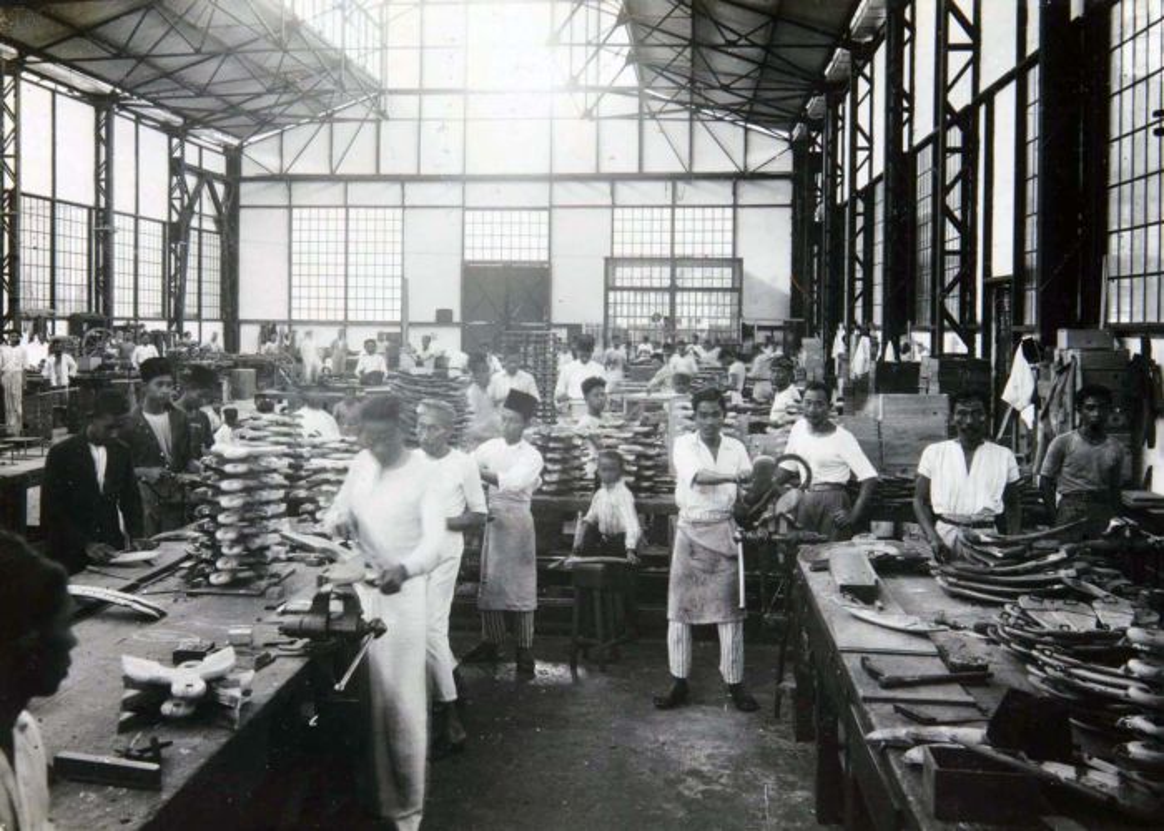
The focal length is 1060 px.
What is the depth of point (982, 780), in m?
2.586
